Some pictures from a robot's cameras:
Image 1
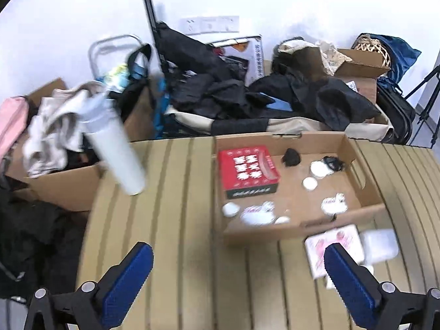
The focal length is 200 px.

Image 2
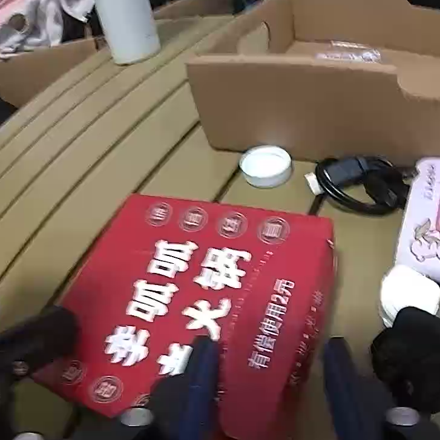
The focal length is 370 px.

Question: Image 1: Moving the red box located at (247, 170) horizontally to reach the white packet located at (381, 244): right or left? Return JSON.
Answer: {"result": "right"}

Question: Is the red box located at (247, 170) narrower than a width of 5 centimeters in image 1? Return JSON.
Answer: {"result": false}

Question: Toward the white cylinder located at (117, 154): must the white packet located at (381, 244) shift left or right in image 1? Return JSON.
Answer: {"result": "left"}

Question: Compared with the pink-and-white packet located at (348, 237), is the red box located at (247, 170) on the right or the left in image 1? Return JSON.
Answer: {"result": "left"}

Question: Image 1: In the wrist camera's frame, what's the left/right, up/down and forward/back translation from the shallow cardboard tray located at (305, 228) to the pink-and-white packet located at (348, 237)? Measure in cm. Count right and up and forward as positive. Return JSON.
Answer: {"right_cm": 8.6, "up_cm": -2.3, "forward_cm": 0.3}

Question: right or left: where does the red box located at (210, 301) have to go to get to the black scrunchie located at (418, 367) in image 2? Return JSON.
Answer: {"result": "right"}

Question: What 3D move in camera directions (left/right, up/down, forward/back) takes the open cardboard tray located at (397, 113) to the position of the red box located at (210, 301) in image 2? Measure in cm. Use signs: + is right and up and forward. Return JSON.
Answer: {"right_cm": -8.9, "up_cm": -9.0, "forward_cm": -4.0}

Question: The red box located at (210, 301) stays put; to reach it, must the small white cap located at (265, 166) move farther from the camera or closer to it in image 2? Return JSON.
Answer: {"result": "closer"}

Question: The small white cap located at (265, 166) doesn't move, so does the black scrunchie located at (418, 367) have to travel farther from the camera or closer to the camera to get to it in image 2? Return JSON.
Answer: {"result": "farther"}

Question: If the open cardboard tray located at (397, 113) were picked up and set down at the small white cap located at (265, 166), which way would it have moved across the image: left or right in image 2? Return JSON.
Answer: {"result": "left"}

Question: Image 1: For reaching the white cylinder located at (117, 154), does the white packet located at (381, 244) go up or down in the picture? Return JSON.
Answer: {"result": "up"}

